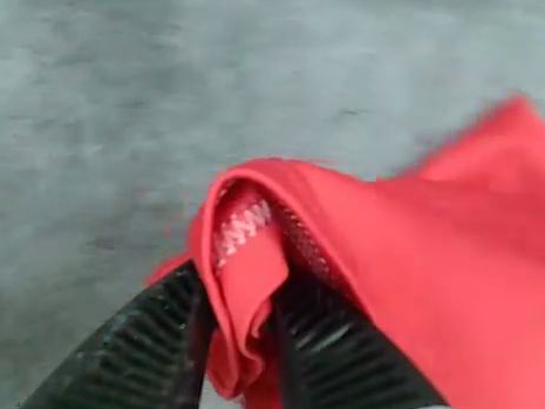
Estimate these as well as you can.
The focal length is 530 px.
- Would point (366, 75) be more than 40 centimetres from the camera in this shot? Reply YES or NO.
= NO
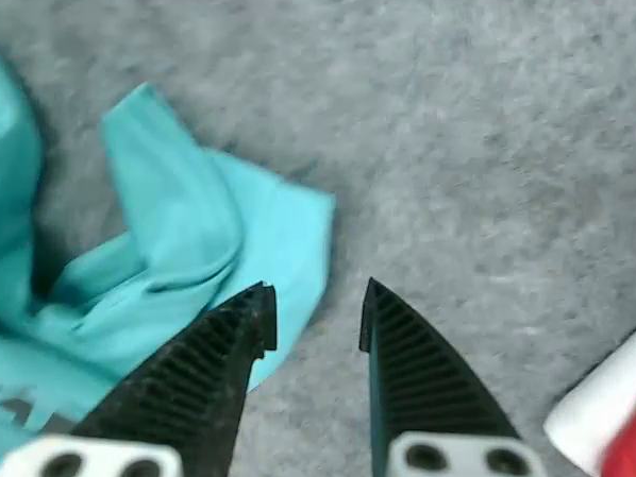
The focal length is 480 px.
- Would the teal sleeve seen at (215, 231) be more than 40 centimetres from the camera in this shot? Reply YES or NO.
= NO
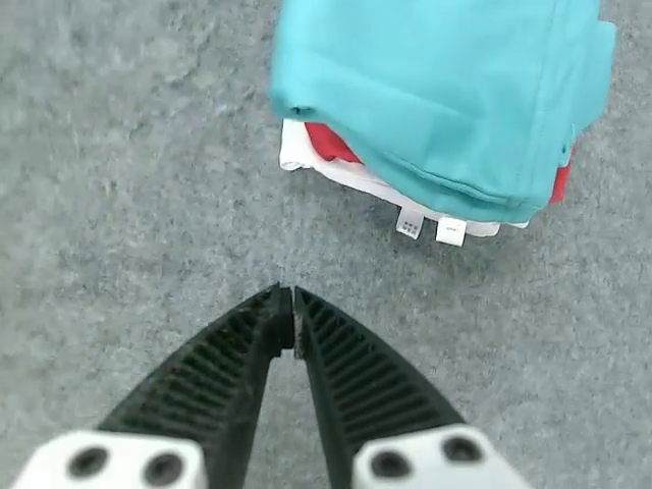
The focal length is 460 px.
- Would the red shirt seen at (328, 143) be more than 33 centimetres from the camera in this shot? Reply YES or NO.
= NO
